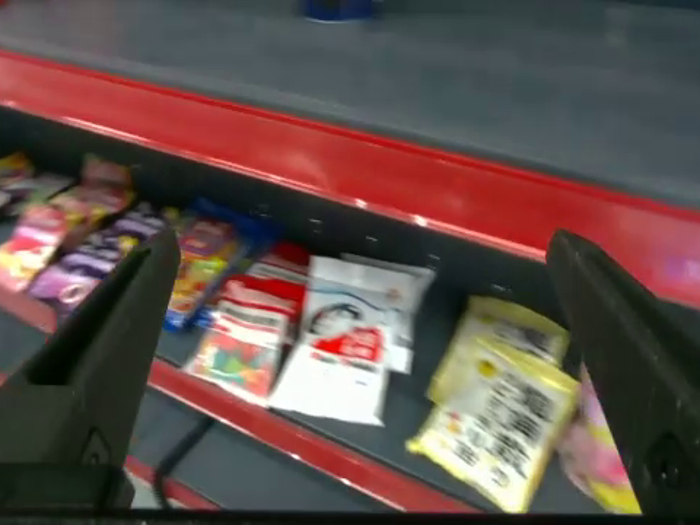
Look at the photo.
Estimate depth: the spot at pixel x=379, y=164. [centimeters]

25.2 cm

I'd like the distance from the camera to the spot at pixel x=384, y=234. [centimeters]

73.7 cm

Please compute the straight-line distance between the spot at pixel x=541, y=169 and the spot at pixel x=490, y=203. [centimeters]

2.7 cm

As seen in the photo, which lies farther from the camera: the spot at pixel x=541, y=169 or the spot at pixel x=239, y=358?

the spot at pixel x=239, y=358

From where this photo was taken, how far away is the spot at pixel x=490, y=203 (centimeters)?

23.7 cm

Estimate the distance between the camera and the spot at pixel x=445, y=352. [centimeters]

67.0 cm

